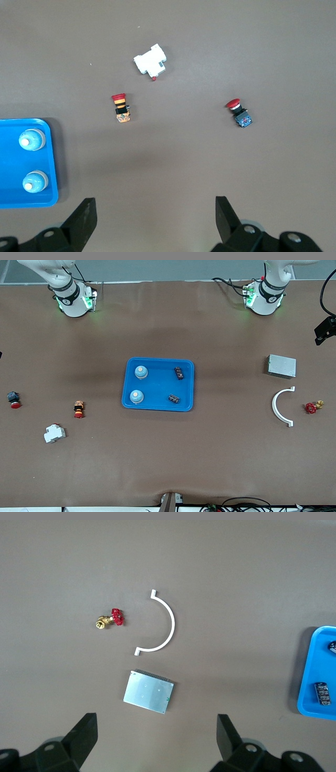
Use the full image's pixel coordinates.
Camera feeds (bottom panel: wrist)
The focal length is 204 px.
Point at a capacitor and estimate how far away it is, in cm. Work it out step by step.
Position in the image: (323, 693)
Edges: (319, 681), (326, 705)
Size in pixels = sqrt((326 - 319)^2 + (705 - 681)^2) = 25 px
Physical size: about 6.9 cm
Distance from the camera = focal length * physical size / size in pixels = 204 * 6.9 / 25 = 56.3 cm
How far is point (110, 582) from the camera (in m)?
0.605
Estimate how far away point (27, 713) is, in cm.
66.9
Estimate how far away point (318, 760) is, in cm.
62.6
